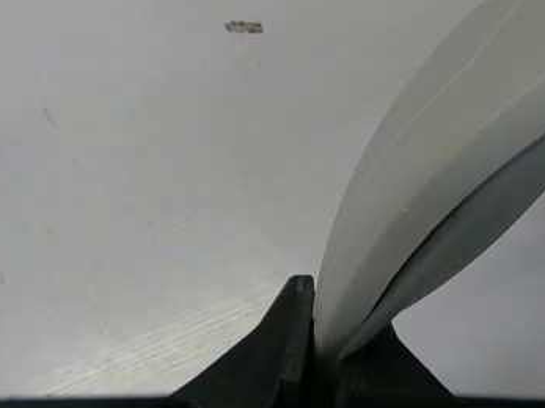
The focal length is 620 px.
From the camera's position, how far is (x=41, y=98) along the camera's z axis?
53.1 centimetres

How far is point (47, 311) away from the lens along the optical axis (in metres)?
0.496

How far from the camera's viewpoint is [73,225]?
508 millimetres

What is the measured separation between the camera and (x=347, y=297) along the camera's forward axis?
95 mm

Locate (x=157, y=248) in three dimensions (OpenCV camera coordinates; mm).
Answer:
(-88, 36, 499)

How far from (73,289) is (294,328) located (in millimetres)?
422

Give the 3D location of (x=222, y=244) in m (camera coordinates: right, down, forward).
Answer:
(-0.038, 0.032, 0.495)

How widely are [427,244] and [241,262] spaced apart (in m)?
0.408

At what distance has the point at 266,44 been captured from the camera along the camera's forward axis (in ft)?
1.724

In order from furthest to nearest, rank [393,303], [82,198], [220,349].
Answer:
[82,198] > [220,349] > [393,303]

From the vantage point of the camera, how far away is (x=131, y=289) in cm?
49.4

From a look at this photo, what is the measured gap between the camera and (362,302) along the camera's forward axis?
0.095 m

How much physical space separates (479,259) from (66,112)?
353 mm

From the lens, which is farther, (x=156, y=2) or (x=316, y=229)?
(x=156, y=2)

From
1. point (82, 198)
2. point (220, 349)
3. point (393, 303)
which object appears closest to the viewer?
point (393, 303)

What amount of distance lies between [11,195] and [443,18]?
0.381m

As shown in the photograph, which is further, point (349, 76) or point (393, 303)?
point (349, 76)

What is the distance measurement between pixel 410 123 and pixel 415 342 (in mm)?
406

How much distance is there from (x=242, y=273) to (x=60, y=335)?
5.70 inches

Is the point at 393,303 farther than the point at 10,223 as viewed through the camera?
No

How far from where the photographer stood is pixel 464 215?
0.282ft

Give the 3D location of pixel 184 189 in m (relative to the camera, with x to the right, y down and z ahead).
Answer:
(-0.068, -0.011, 0.506)

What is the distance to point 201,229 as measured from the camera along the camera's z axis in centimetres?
49.9
